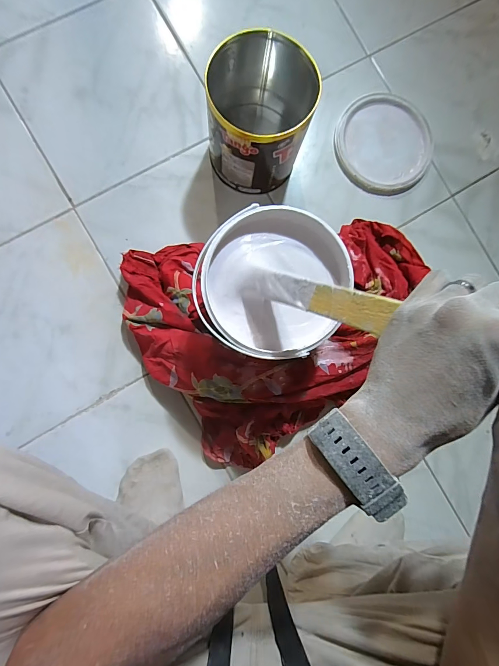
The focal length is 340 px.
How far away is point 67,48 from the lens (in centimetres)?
58.8

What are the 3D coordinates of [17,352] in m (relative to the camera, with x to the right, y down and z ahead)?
(-0.371, 0.031, 0.542)

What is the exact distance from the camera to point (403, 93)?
640 mm

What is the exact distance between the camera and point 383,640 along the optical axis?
0.306 metres

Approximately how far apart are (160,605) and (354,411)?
0.157 metres

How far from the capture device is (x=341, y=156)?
2.016ft

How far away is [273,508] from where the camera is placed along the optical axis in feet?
0.669

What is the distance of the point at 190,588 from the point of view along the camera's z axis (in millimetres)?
194

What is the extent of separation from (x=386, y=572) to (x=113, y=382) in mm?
460

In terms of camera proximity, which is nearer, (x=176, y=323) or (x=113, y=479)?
(x=176, y=323)

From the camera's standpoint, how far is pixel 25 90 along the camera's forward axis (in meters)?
0.585

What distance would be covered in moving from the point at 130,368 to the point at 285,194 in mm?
402

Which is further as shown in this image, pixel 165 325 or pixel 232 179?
pixel 232 179

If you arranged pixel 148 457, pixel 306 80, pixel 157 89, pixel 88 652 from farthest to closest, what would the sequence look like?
pixel 157 89, pixel 148 457, pixel 306 80, pixel 88 652

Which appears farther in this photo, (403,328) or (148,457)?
(148,457)

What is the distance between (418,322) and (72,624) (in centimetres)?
26.6

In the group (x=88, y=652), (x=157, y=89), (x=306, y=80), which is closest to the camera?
(x=88, y=652)

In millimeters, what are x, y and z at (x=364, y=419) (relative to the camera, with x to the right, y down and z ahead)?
(72, 54, 213)

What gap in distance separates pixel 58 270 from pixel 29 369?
167mm

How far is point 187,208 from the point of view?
0.586 meters

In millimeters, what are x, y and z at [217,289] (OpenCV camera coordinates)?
(-39, -53, 413)

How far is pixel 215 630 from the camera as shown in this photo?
0.340 m

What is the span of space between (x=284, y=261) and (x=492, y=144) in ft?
1.801
